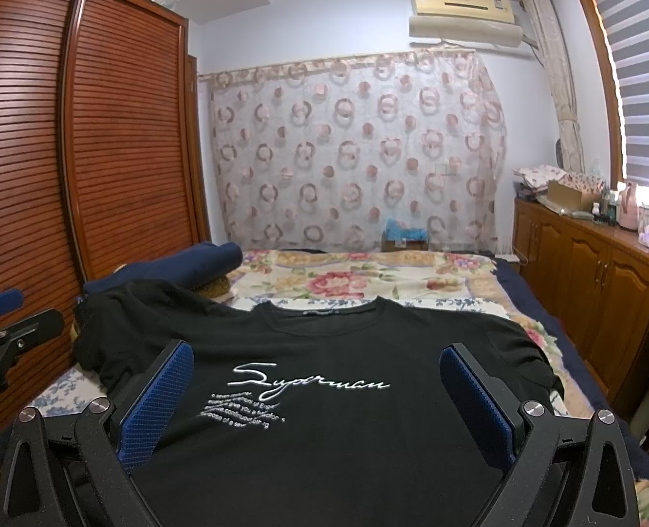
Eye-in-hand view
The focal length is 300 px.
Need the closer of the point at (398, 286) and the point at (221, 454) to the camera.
point at (221, 454)
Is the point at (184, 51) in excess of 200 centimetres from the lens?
No
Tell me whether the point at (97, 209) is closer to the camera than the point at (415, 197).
Yes
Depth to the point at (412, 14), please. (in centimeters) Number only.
161.7
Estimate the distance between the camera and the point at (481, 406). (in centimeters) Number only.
7.6
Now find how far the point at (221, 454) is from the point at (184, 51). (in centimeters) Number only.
168.4
